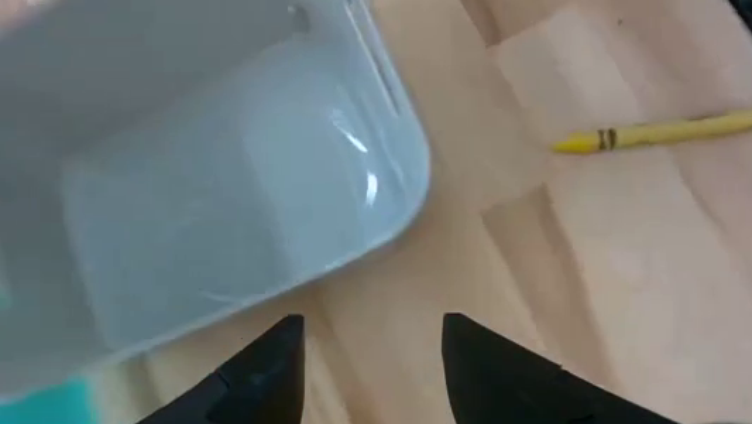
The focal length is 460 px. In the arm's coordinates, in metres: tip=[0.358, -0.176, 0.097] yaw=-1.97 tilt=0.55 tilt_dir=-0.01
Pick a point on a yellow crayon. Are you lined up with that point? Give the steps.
Yellow crayon: at (748, 120)
Spot straight below the gripper: (411, 334)
Error right in the picture ≈ 0.143 m
Error up in the picture ≈ 0.088 m
Picture right, in the arm's axes = (cos(yaw), sin(yaw)) = (cos(-1.97), sin(-1.97)) = (-0.389, -0.921)
Picture up, in the arm's axes = (-sin(yaw), cos(yaw)) = (0.921, -0.389)
Move = error right × picture right + error up × picture up = 0.143 × (-0.389, -0.921) + 0.088 × (0.921, -0.389) = (0.025, -0.166) m
Goal = tip + move = (0.358, -0.176) + (0.025, -0.166) = (0.383, -0.342) m
Length of the move = √(0.025² + (-0.166)²) = 0.168 m
Lined up (within 0.02 m)? 0.168 ≥ 0.02, so no
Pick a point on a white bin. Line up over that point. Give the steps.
White bin: at (165, 156)
Spot straight below the gripper: (411, 334)
Error right in the picture ≈ -0.130 m
Error up in the picture ≈ 0.096 m
Picture right, in the arm's axes = (cos(yaw), sin(yaw)) = (cos(-1.97), sin(-1.97)) = (-0.389, -0.921)
Picture up, in the arm's axes = (-sin(yaw), cos(yaw)) = (0.921, -0.389)
Move = error right × picture right + error up × picture up = -0.130 × (-0.389, -0.921) + 0.096 × (0.921, -0.389) = (0.139, 0.082) m
Goal = tip + move = (0.358, -0.176) + (0.139, 0.082) = (0.497, -0.094) m
Length of the move = √(0.139² + 0.082²) = 0.161 m
Lined up already (within 0.02 m)? 0.161 ≥ 0.02, so no
